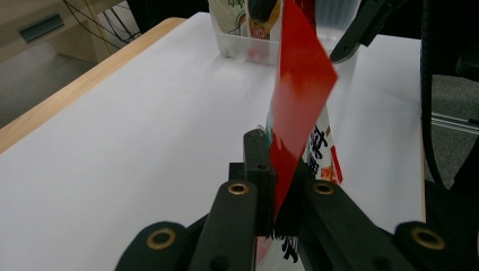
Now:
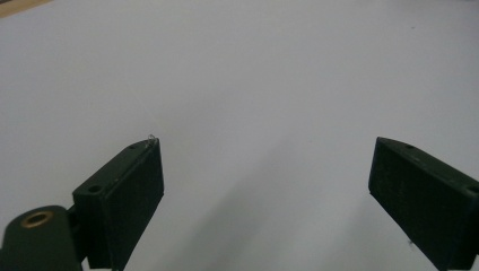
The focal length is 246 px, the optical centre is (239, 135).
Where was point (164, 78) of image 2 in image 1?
[100, 224]
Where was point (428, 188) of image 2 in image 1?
on the gripper
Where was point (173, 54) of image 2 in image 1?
[104, 196]
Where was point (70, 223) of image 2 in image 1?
on the gripper
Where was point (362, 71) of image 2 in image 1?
hidden
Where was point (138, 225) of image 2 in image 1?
on the gripper
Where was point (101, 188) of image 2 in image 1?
on the gripper
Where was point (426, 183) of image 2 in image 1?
on the gripper
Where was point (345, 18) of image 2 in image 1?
[238, 117]
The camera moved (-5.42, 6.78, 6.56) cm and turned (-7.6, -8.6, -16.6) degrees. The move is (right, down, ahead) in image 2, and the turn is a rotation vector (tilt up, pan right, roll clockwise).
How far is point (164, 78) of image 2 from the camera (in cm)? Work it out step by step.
Same point in image 1: (100, 224)
Lens distortion: small
With the camera's turn undone = (100, 224) rotated by (7.6, 8.6, 16.6) degrees = (135, 150)
Shift in y = 150 - 78 = 72 px
Pixels from centre = 150 - 135 = 15 px
Depth = (focal length * move down - pixels from centre * move ahead) / shift = (246 * 6.78 - 15 * 6.56) / 72 = (1667.88 - 98.4) / 72 = 1569.48 / 72 = 21.8 cm
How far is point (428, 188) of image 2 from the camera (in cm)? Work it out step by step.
Same point in image 1: it moves with the camera, so can't triangulate
Depth ≈ 7.0 cm
